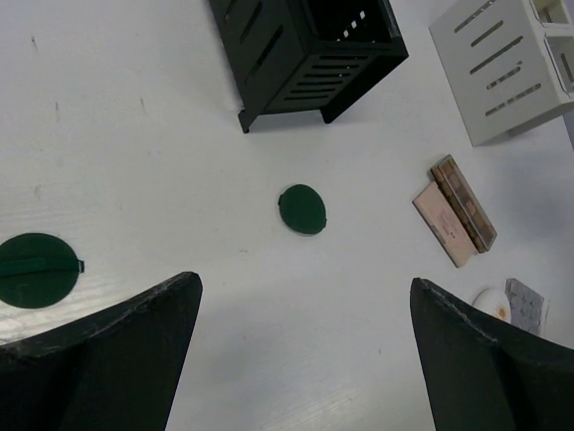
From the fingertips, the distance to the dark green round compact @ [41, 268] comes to 0.225 meters.
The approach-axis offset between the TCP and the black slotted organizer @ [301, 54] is 0.197 meters.
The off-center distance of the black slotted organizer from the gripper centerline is 0.007 meters to the left.
